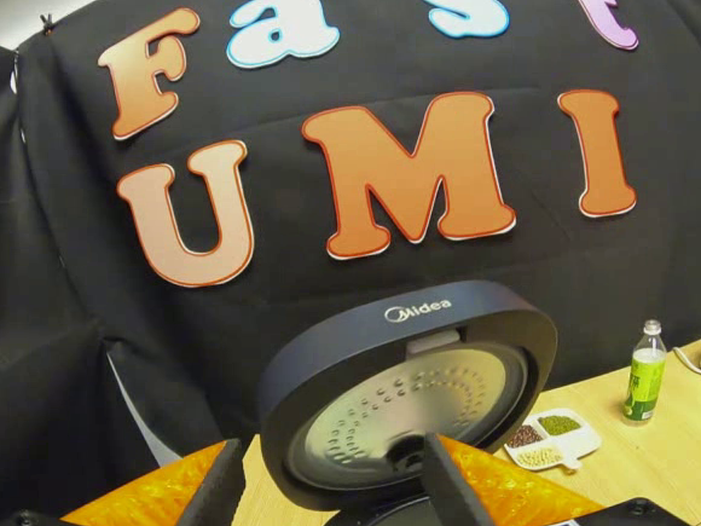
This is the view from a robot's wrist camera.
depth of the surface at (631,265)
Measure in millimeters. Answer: 721
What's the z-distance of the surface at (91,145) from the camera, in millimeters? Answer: 775
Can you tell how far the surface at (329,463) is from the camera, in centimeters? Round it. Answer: 25
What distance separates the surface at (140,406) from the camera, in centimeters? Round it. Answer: 90
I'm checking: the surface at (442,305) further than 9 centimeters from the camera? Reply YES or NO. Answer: YES.
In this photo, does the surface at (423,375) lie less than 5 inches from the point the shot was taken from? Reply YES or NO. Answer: NO.
